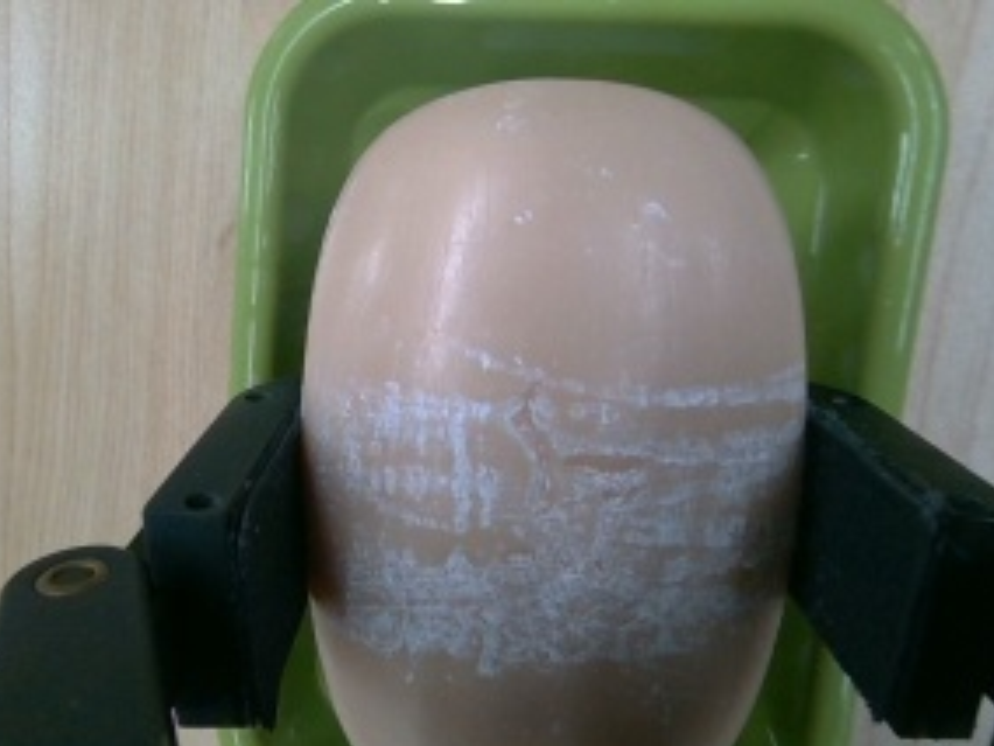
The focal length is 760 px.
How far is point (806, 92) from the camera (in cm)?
10.1
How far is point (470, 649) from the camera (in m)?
0.07
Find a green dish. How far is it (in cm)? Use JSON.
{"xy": [285, 211], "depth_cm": 10.6}
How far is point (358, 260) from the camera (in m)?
0.07
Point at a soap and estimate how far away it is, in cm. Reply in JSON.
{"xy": [554, 457], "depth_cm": 6.6}
